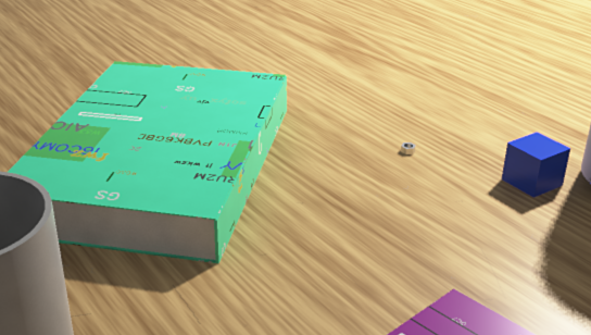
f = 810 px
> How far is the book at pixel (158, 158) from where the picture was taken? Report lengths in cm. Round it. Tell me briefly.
It's 53 centimetres away.
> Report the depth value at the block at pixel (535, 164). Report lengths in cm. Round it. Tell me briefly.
Maybe 55 centimetres.
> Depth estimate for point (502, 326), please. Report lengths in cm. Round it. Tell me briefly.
The camera is 33 centimetres from point (502, 326).
